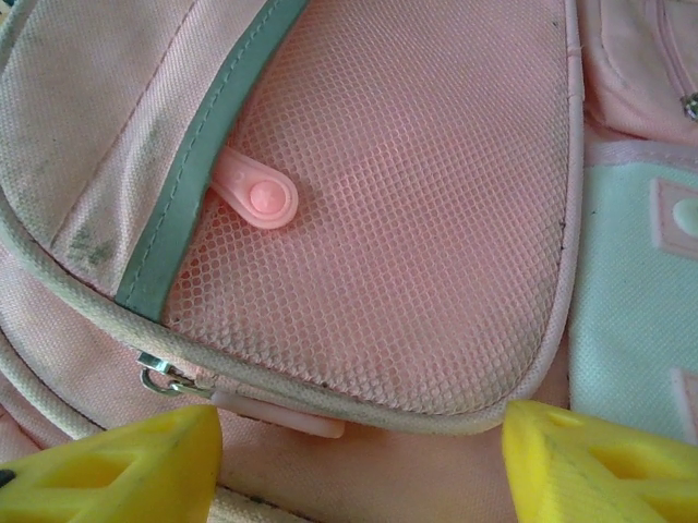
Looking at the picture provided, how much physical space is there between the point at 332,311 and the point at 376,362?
0.016m

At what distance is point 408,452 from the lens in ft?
0.353

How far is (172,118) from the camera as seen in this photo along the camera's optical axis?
10.2cm

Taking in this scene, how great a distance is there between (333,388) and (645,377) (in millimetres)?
75

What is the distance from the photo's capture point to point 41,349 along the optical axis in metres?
0.103

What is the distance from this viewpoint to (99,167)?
0.324 feet

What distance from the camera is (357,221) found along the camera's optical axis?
0.108 meters

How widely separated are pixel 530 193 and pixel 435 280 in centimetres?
4.3

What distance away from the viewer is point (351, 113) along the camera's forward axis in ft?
0.379

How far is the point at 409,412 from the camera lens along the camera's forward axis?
0.320 ft

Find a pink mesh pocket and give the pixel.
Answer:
[405,207]

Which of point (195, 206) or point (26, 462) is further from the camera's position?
point (195, 206)

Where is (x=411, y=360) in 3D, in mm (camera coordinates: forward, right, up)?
(101, 15, -22)

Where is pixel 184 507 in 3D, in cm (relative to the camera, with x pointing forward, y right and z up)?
(7.6, -2.9, -4.3)

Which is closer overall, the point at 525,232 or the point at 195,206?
the point at 195,206

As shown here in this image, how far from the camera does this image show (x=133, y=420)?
0.103 meters

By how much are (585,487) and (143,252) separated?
90 millimetres

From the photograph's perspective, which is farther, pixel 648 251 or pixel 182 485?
pixel 648 251
